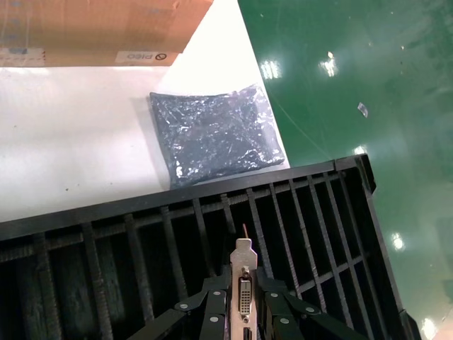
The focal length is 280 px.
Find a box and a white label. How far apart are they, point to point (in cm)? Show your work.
Box: at (44, 32), depth ≈ 32.0 cm
White label: at (124, 56), depth ≈ 41.6 cm
Difference in the image plane ≈ 5.9 cm
Depth difference = 41.6 − 32.0 = 9.6 cm
Total distance = √(difference in the image plane² + depth difference²) = √(5.9² + 9.6²) = 11.3 cm
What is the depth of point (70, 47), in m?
0.360
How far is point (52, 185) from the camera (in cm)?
36.3
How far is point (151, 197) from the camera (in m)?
0.292
